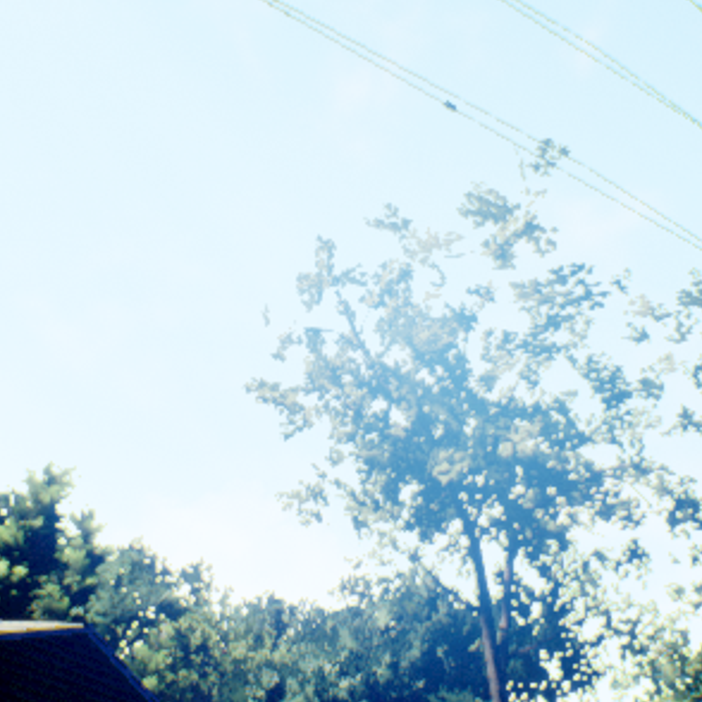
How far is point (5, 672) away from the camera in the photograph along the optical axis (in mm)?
18911

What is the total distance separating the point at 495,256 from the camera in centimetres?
2271

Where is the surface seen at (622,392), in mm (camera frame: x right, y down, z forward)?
(8471, 1212, 24572)

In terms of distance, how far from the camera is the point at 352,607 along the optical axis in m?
67.7

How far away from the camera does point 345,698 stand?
5826 cm

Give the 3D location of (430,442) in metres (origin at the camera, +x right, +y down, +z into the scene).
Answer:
(2.65, 3.01, 26.33)

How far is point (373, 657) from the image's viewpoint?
61.9 m

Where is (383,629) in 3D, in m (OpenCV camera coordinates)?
(2.56, 23.23, 66.56)

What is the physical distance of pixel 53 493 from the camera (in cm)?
6389

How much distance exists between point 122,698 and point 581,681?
16963mm

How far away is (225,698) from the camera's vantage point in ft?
217

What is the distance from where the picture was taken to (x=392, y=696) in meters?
59.1

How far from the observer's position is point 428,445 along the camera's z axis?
86.2 feet
